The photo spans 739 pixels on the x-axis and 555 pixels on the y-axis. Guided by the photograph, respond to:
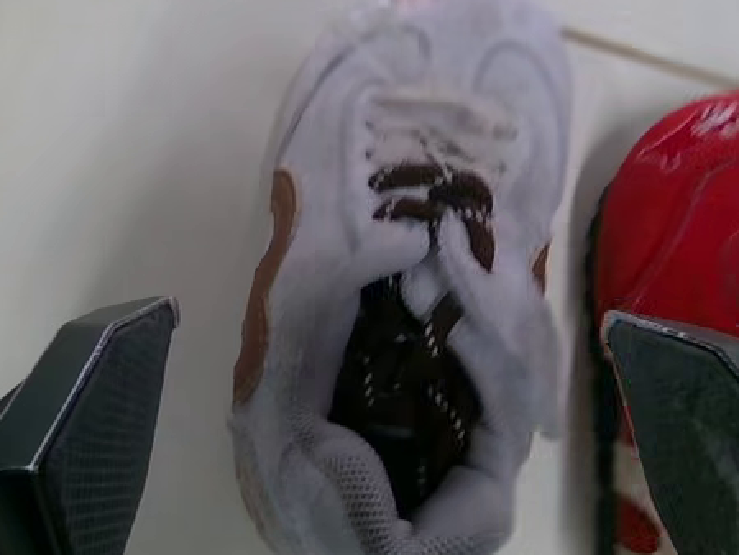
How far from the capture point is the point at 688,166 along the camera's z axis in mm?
172

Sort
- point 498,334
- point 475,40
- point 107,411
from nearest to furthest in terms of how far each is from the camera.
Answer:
1. point 107,411
2. point 498,334
3. point 475,40

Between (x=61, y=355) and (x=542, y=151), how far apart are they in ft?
0.398

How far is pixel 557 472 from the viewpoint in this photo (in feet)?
0.511

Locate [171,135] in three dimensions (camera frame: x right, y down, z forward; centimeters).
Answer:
(-5.4, -3.9, 17.3)

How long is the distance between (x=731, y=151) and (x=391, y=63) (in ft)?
0.308

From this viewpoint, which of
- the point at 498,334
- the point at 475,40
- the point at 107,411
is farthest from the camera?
the point at 475,40

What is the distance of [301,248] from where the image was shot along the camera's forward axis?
0.361 feet

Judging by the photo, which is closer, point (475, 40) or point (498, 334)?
point (498, 334)

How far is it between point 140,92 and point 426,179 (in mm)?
98

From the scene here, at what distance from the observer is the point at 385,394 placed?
102 millimetres

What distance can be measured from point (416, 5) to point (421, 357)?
94mm

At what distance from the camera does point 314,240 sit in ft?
0.362

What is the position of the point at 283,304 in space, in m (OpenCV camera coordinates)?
(-0.015, 0.005, 0.107)

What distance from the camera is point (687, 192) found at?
0.169 meters

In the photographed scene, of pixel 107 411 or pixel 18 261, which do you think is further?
pixel 18 261

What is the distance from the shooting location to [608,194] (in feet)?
0.595

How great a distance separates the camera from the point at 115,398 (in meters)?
0.075

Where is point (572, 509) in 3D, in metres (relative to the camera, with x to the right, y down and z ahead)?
(0.048, 0.055, 0.154)

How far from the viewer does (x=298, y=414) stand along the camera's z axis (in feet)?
0.340

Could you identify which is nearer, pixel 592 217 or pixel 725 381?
pixel 725 381

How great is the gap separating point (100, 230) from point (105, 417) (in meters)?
0.100

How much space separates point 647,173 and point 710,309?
0.127 ft
